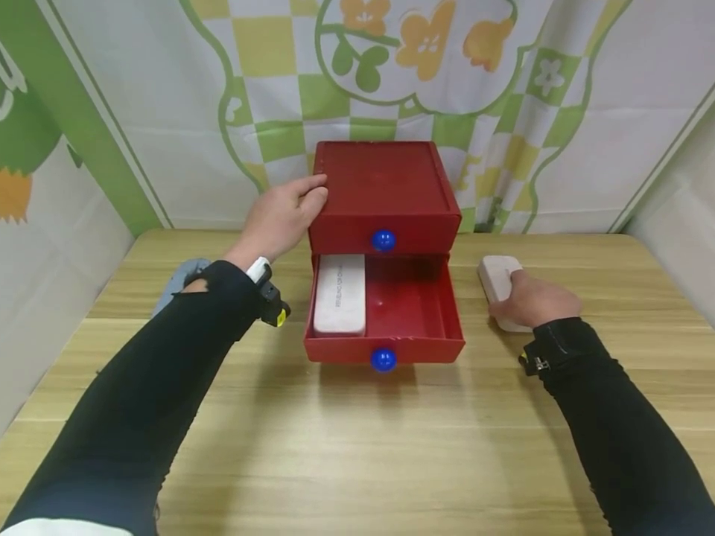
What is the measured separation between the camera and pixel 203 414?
1.558 feet

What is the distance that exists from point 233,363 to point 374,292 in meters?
0.233

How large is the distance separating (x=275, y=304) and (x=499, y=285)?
1.248 feet

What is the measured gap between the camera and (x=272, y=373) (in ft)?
1.696

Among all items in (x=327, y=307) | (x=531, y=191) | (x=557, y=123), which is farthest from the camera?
(x=531, y=191)

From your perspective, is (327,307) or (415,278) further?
(415,278)

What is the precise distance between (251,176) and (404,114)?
0.879 feet

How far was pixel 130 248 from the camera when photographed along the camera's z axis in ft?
2.286

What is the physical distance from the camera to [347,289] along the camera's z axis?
49.1 centimetres

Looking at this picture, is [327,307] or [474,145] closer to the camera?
[327,307]

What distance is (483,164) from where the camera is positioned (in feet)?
2.112

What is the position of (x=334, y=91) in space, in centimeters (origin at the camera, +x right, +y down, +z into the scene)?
(-3.3, -28.0, 52.0)

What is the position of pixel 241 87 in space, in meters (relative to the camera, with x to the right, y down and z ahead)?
(-0.157, -0.272, 0.494)

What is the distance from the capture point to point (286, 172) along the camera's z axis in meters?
0.614

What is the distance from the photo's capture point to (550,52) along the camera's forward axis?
0.512 m

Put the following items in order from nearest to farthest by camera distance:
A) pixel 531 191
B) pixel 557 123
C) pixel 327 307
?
pixel 327 307 → pixel 557 123 → pixel 531 191

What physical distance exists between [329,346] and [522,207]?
0.493m

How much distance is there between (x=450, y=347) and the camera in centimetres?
42.7

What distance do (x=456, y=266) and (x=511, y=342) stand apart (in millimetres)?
181

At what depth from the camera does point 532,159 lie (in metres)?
0.606

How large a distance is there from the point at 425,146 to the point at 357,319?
31.1 cm

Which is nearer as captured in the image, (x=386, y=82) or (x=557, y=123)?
(x=386, y=82)

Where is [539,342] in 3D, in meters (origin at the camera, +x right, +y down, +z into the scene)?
(0.216, 0.098, 0.434)
